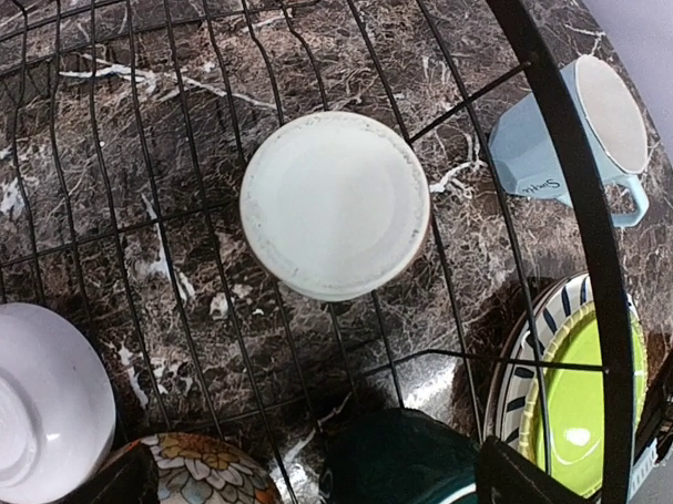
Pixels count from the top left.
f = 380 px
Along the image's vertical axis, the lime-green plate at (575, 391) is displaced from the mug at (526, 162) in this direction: down.
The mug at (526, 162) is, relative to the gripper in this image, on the right.
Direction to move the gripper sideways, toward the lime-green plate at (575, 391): right.
